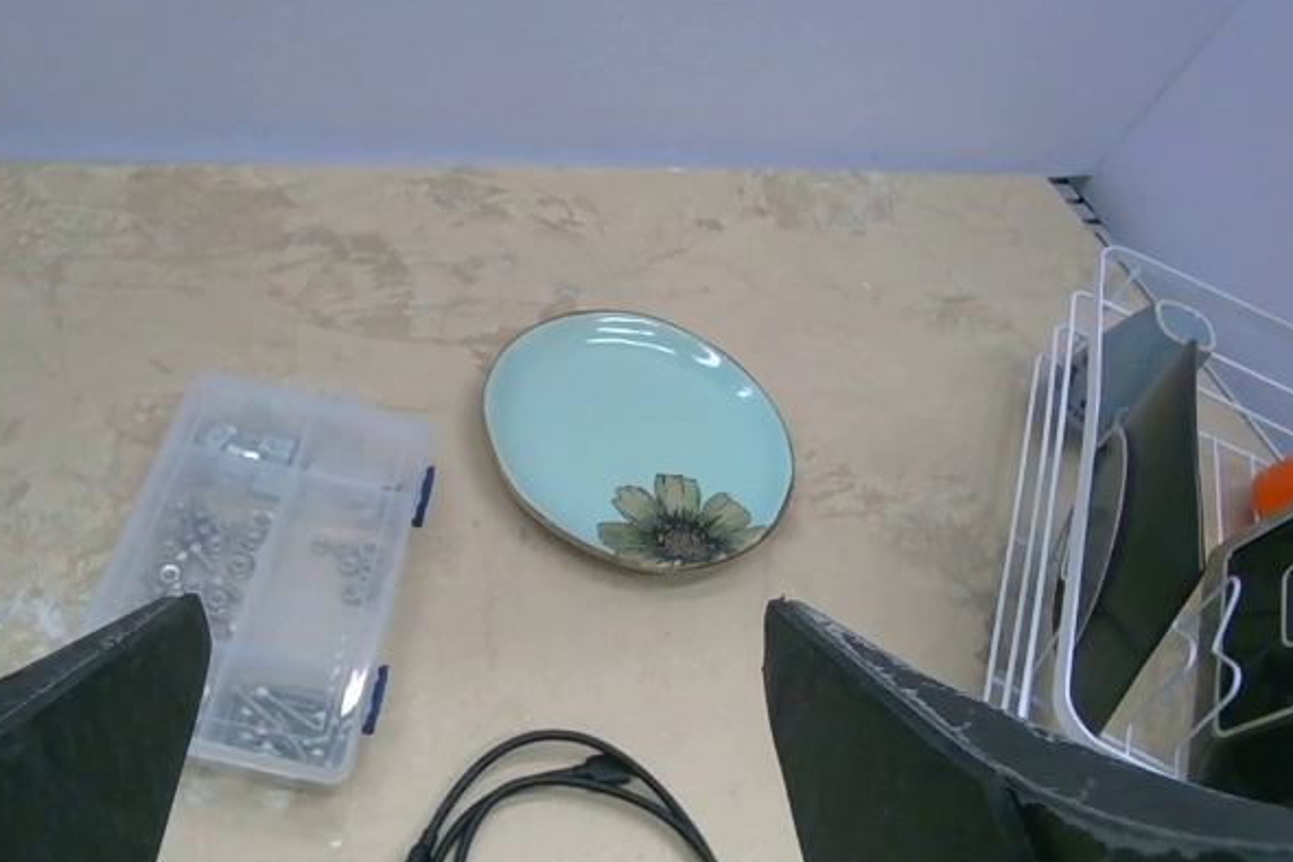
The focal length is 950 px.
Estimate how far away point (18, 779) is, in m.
0.093
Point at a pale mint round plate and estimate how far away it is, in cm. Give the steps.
Location: (642, 447)
Edges: (491, 368), (782, 513)
Span in pixels = √((782 - 491)² + (513 - 368)²) = 325 px
Real span ≈ 20.1 cm
Distance = focal length × real span / span in pixels = 950 × 20.1 / 325 = 58.8 cm
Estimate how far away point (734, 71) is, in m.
0.744
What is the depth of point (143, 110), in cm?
65.1
